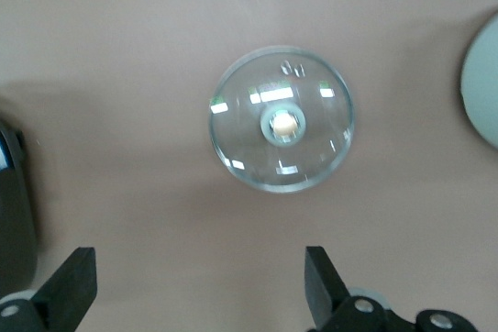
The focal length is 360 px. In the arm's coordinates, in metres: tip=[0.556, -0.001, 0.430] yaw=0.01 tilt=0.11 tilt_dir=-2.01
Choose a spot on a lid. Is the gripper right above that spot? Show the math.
Lid: pixel (281, 116)
Where the gripper would land: (229, 109)
Offset right in the picture ~ 0.081 m
Offset up in the picture ~ -0.006 m
Picture right, in the arm's axes = (cos(yaw), sin(yaw)) = (cos(0.01), sin(0.01)) = (1.000, 0.010)
Picture up, in the arm's axes = (-sin(yaw), cos(yaw)) = (-0.010, 1.000)
Move = offset right * picture right + offset up * picture up = 0.081 * (1.000, 0.010) + (-0.006) * (-0.010, 1.000) = (0.081, -0.005) m
Goal = tip + move = (0.556, -0.001) + (0.081, -0.005) = (0.637, -0.006) m
Length of the move = sqrt(0.081**2 + (-0.005)**2) = 0.081 m
Lined up (within 0.02 m)? 0.081 >= 0.02, so no
